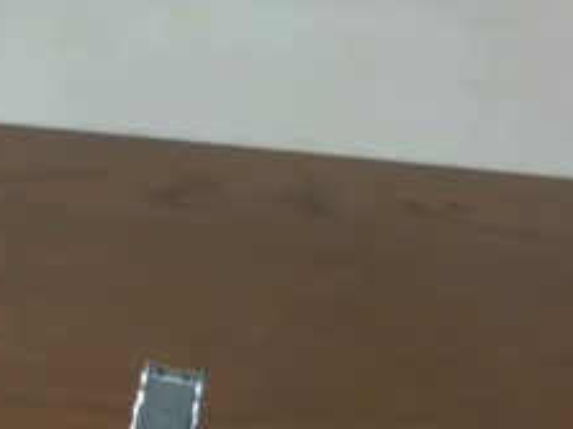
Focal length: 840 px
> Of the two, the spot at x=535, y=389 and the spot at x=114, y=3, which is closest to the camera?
spot at x=535, y=389
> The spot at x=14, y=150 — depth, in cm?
55.8
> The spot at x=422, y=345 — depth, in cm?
44.1
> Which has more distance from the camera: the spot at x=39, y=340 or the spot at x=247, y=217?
spot at x=247, y=217
